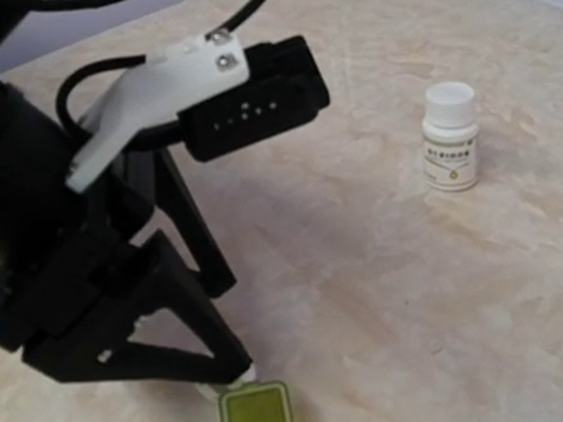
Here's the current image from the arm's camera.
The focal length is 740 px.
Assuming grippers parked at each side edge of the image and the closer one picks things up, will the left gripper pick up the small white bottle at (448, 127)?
no
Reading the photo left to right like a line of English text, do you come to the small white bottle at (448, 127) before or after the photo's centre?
after
